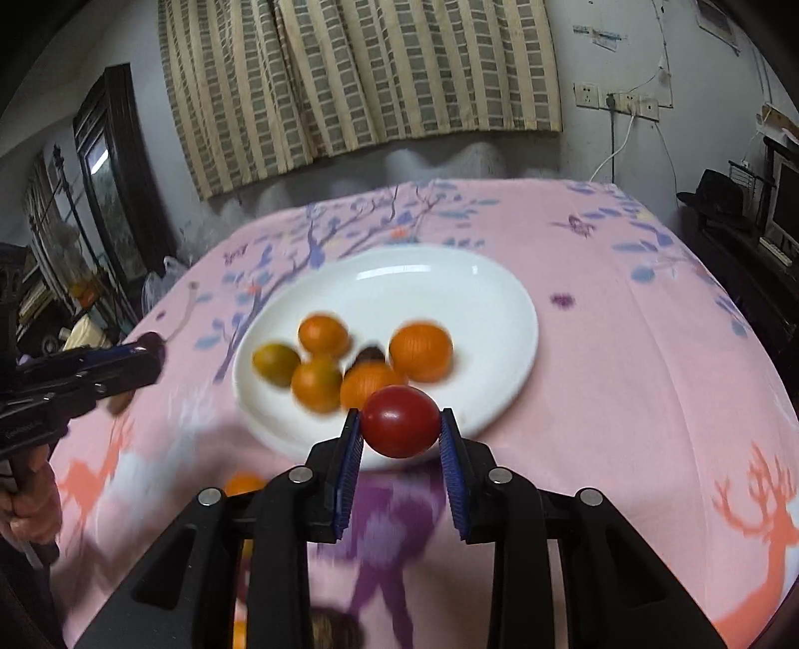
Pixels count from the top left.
**How far back from the lens is the white oval plate at <378, 289>? A rough figure will do.**
About 0.32 metres

**How wide must the gripper open to fit around the glossy red fruit at <400, 420>? A rough figure will do.**
About 0.03 metres

**Determine the physical width of the orange at <420, 350>. A rough figure will do.**
About 0.04 metres

**Give me the range from the camera to the glossy red fruit at <400, 420>. A rough figure will do.**
About 0.11 metres

